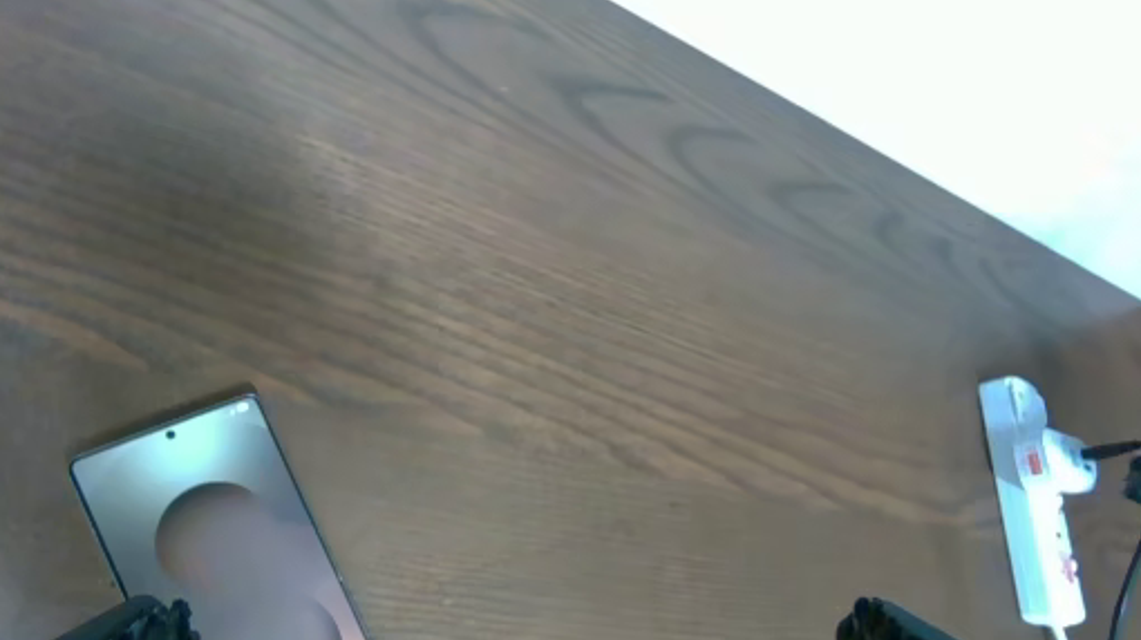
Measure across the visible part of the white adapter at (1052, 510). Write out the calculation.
Real size ~ 19.9 cm
Edge pixels: (1028, 384), (1074, 623)
Size in the image = sqrt((1074 - 1028)**2 + (623 - 384)**2) = 243 px
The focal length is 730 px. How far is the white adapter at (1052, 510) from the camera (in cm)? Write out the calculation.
Depth = focal length * real size / size in the image = 730 * 19.9 / 243 = 59.8 cm
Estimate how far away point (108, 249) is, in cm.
30.9
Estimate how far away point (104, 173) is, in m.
0.317
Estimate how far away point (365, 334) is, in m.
0.359
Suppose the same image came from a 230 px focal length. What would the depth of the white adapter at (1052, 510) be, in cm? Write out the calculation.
Depth = focal length * real size / size in the image = 230 * 19.9 / 243 = 18.8 cm
